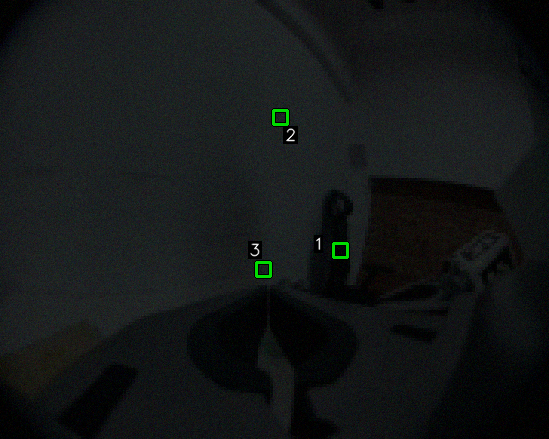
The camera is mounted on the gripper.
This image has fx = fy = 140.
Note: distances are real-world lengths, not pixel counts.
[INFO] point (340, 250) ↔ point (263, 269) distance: 43.4 centimeters.
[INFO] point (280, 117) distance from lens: 49.2 centimeters.
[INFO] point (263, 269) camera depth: 55.0 centimeters.
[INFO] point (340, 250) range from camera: 70.8 centimeters.
